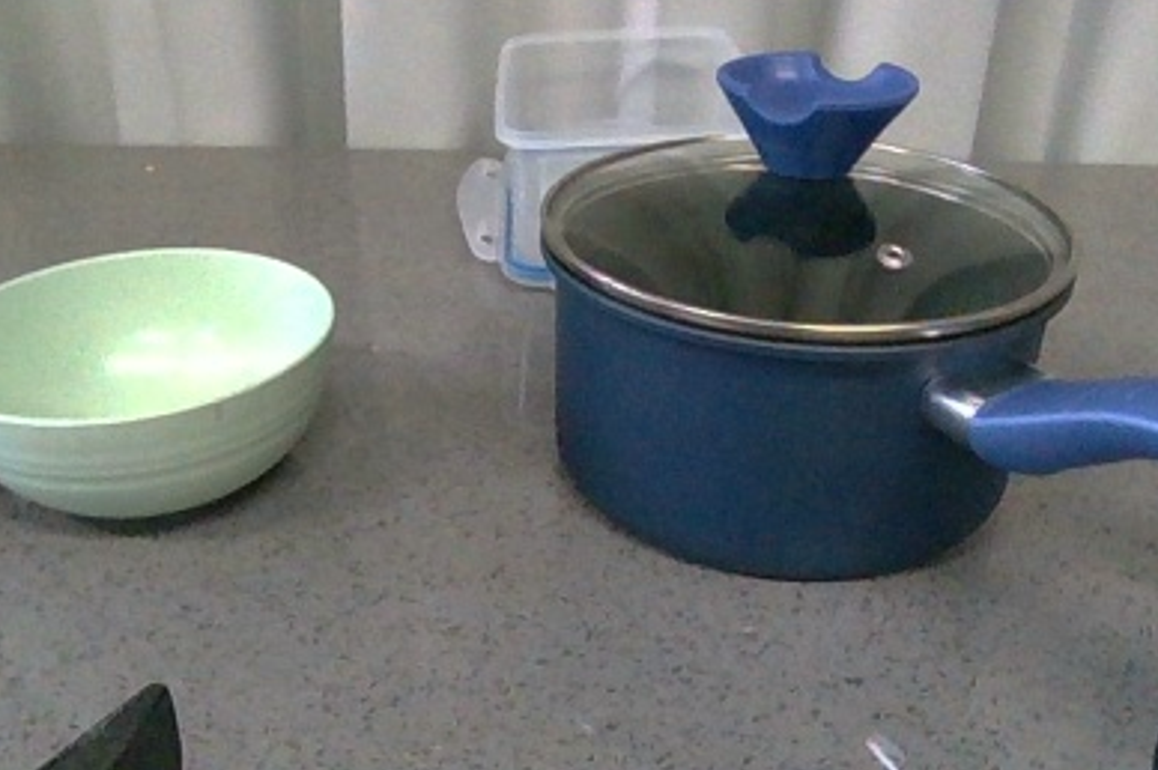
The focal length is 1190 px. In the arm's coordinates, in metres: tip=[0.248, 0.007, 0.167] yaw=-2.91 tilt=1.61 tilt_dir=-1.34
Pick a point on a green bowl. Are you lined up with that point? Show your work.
Green bowl: at (117, 386)
Going straight down, the gripper lands: below the picture
Gap right in the picture ~ -0.174 m
Gap up in the picture ~ 0.328 m
Picture right, in the arm's axes = (cos(yaw), sin(yaw)) = (cos(-2.91), sin(-2.91)) = (-0.973, -0.230)
Picture up, in the arm's axes = (-sin(yaw), cos(yaw)) = (0.230, -0.973)
Move = gap right * picture right + gap up * picture up = -0.174 * (-0.973, -0.230) + 0.328 * (0.230, -0.973) = (0.245, -0.279) m
Goal = tip + move = (0.248, 0.007) + (0.245, -0.279) = (0.493, -0.272) m
Length of the move = sqrt(0.245**2 + (-0.279)**2) = 0.371 m
Lined up (within 0.02 m)? 0.371 >= 0.02, so no
